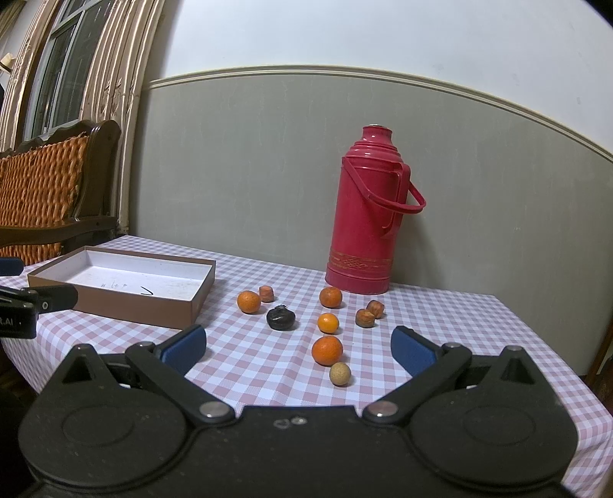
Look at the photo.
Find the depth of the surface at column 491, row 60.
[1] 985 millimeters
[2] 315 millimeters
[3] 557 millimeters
3

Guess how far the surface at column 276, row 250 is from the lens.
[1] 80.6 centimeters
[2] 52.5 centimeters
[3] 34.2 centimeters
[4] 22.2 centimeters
1

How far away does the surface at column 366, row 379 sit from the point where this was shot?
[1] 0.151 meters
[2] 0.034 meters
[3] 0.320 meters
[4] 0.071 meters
3

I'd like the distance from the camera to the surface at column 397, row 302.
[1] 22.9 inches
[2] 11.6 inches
1

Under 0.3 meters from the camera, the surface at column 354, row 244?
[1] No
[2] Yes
1

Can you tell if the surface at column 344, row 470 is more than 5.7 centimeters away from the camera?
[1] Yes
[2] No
2

